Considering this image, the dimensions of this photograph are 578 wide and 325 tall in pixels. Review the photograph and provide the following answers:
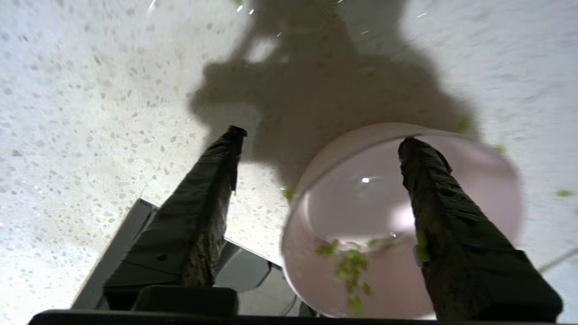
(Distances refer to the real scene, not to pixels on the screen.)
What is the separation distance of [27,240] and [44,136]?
82 mm

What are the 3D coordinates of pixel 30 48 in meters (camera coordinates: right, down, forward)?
(-0.111, -0.050, 0.127)

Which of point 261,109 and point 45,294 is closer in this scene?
point 261,109

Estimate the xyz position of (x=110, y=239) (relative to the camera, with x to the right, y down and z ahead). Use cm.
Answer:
(-11.2, 4.6, 18.6)

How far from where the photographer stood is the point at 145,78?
0.441 ft

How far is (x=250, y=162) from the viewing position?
0.542 feet

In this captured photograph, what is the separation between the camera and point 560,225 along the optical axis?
211 mm

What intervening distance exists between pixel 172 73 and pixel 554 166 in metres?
0.228

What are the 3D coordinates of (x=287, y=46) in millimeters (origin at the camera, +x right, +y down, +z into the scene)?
(0, -54, 135)

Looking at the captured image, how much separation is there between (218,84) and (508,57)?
14.3 centimetres

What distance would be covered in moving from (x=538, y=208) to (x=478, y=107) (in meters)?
0.101

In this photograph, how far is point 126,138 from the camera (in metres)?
0.149

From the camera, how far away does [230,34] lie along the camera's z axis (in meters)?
0.129

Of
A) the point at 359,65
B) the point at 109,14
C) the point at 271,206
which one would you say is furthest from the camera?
the point at 271,206

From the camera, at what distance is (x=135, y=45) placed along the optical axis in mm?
127

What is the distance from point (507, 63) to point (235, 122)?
141 millimetres

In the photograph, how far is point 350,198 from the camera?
0.177m

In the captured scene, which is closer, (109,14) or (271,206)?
(109,14)

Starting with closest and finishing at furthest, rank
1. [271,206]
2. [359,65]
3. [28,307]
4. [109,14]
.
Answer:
1. [109,14]
2. [359,65]
3. [271,206]
4. [28,307]

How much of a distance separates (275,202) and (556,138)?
17.0 centimetres

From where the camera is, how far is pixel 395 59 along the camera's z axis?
0.142 meters

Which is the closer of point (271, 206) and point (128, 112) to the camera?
point (128, 112)

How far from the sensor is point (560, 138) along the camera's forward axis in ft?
0.574
